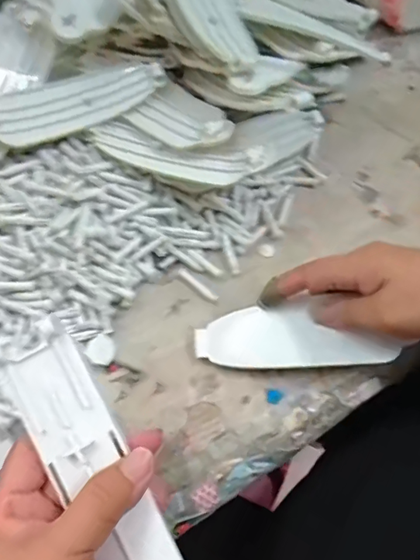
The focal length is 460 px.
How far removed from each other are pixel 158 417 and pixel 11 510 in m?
0.127

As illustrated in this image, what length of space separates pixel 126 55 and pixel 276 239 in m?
0.214

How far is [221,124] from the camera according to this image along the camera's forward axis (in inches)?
14.30

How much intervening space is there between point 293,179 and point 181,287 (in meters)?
0.152

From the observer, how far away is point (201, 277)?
0.384 meters

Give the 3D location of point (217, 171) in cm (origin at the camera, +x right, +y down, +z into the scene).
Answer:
(0.6, -8.5, 36.0)

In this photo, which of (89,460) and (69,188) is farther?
(69,188)

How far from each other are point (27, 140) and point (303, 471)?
357 millimetres

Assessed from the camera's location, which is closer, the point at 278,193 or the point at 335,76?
the point at 278,193

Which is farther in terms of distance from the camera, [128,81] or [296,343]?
[128,81]

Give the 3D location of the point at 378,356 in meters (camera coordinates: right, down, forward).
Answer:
(0.114, 0.051, 0.317)

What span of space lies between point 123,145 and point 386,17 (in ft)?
1.241

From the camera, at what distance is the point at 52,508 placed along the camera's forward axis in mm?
223

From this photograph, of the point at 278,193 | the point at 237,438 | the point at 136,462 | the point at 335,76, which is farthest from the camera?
the point at 335,76

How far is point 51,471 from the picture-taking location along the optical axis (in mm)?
224

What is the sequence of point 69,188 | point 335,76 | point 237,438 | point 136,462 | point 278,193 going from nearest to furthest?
point 136,462 < point 237,438 < point 69,188 < point 278,193 < point 335,76

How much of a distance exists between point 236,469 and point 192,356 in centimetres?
8.4

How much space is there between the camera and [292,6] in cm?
43.8

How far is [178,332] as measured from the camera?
1.180 ft

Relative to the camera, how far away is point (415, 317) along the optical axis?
10.79 inches

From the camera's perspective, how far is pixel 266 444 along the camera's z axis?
32.1 cm

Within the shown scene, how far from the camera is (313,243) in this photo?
0.400m

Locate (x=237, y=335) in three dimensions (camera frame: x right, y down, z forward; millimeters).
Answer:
(20, 41, 342)
